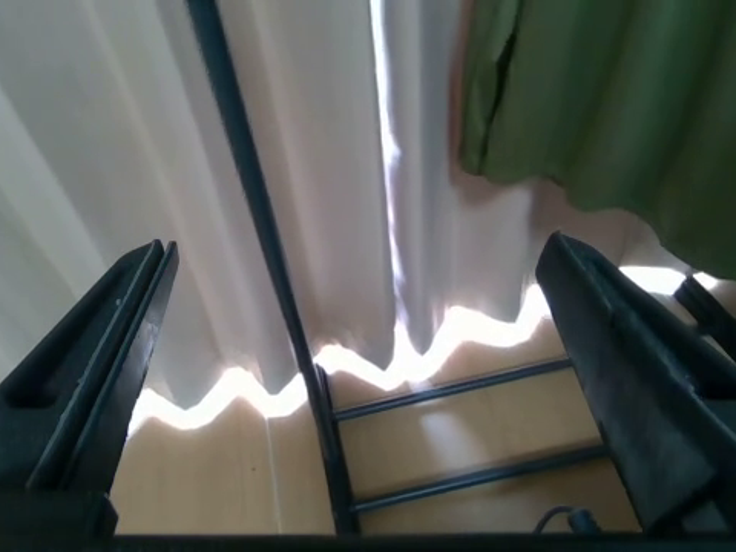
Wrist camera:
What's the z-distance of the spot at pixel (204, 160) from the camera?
0.575 m

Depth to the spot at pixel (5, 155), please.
0.514 m

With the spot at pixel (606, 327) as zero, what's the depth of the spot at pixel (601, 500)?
0.647 m

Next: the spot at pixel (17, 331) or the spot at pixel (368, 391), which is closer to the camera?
the spot at pixel (17, 331)

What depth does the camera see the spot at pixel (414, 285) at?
0.813 m

